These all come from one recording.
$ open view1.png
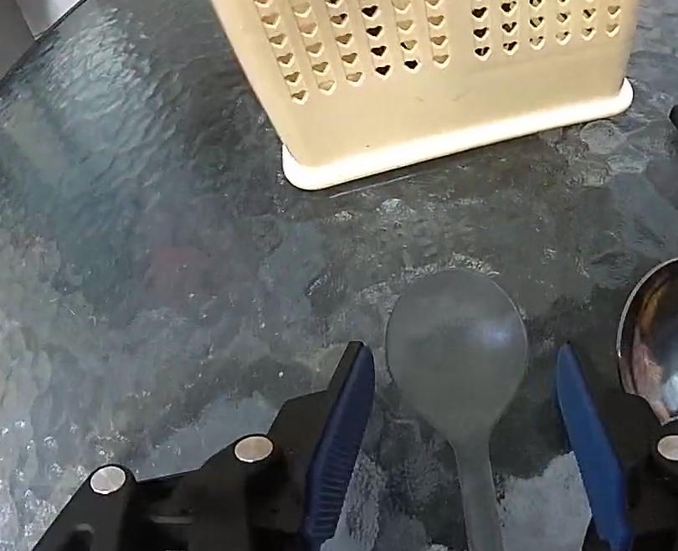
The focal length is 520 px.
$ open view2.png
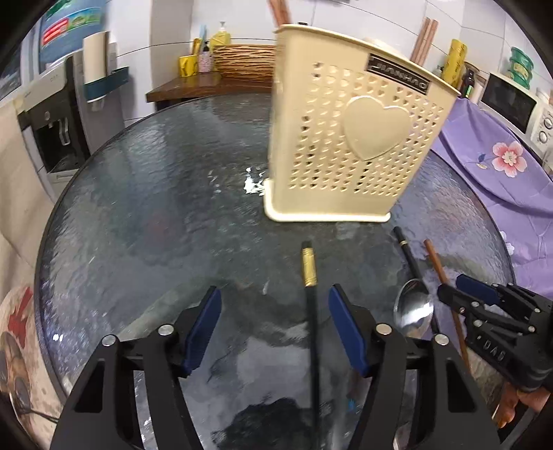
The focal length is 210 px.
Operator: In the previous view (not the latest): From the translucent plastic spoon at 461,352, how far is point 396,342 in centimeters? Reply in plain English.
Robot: About 1.9 cm apart.
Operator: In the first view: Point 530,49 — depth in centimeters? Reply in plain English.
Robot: Depth: 13.8 cm.
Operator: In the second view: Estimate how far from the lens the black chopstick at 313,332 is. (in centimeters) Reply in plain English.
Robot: 13.1 cm, roughly.
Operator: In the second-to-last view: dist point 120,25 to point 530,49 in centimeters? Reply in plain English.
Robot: I'd say 32.5 cm.
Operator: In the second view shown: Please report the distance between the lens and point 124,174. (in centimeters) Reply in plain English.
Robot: 21.8 cm or so.
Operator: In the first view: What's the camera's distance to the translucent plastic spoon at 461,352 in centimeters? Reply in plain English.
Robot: Depth: 13.2 cm.
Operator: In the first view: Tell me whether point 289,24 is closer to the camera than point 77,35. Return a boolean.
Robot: True
